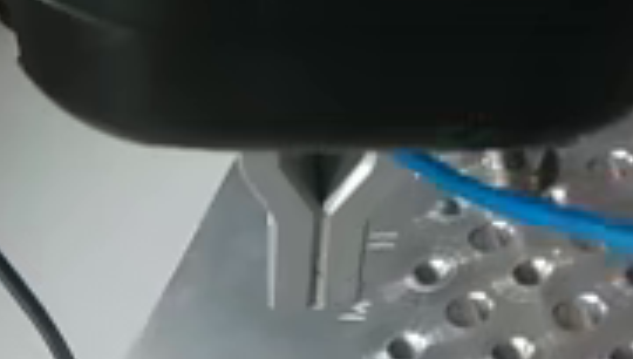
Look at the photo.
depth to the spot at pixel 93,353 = 1.301 m.
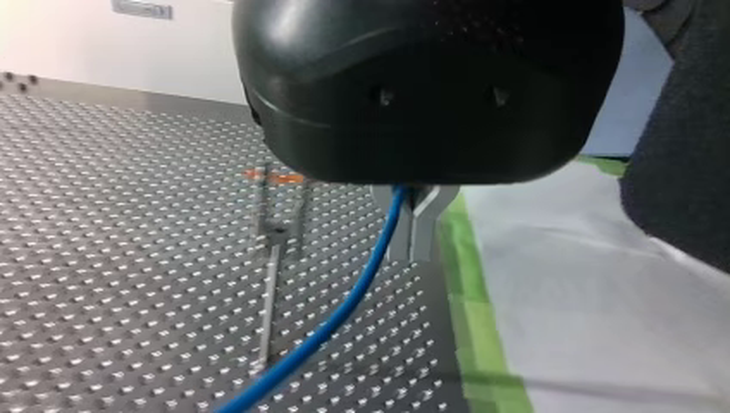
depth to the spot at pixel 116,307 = 0.408 m.
